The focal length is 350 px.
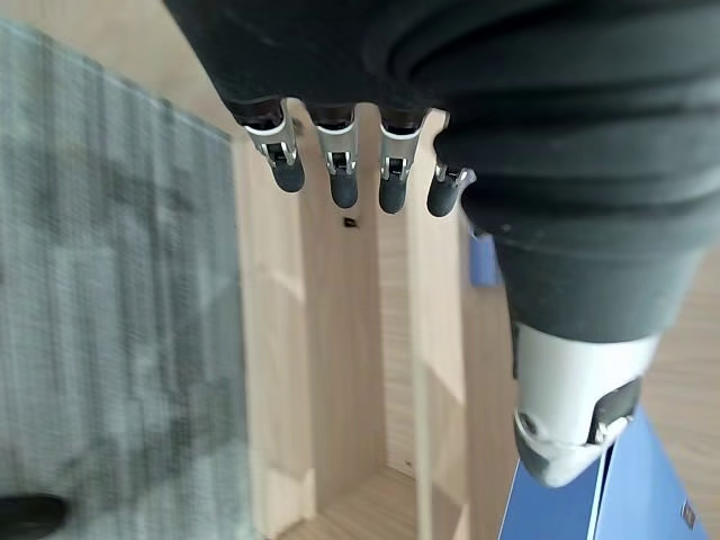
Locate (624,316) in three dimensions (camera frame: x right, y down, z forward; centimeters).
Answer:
(4.5, 0.5, 6.2)

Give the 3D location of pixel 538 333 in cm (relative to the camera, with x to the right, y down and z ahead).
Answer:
(3.4, 0.9, 7.1)

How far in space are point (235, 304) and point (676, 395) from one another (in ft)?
2.34

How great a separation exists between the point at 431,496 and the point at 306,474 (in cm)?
40.8

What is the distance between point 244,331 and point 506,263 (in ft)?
2.30

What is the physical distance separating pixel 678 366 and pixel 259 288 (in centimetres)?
65.0

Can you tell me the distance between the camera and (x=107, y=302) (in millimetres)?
554

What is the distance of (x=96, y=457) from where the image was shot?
541 millimetres

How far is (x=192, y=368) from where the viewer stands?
2.113 ft

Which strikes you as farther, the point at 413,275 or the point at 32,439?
the point at 32,439

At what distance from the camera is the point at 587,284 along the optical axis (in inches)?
2.36

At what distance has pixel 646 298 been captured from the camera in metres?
0.06

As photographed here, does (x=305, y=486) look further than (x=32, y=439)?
Yes

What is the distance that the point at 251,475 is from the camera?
0.70 metres

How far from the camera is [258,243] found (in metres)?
0.67

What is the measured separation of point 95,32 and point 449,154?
65.6 centimetres

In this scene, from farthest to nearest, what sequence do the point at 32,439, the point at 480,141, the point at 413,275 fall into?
the point at 32,439 → the point at 413,275 → the point at 480,141

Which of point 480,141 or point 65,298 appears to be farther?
point 65,298

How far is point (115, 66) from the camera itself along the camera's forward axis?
21.51 inches

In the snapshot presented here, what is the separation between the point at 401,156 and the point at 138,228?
23.21 inches

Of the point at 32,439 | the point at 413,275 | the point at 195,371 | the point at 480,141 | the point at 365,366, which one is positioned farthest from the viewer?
the point at 365,366

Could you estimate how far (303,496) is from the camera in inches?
28.72

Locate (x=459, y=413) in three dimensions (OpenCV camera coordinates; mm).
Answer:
(118, 160, 453)
